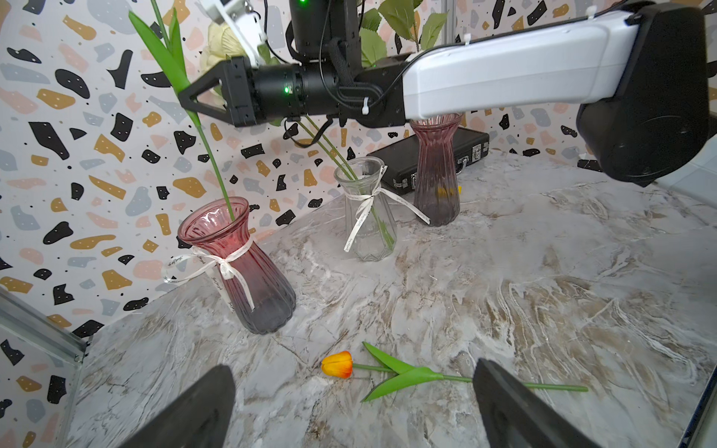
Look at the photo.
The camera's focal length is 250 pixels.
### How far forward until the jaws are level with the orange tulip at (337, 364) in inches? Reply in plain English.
Something like 6.8 inches.

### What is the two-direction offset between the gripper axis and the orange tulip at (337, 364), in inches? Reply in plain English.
It's 0.9 inches left and 8.7 inches down.

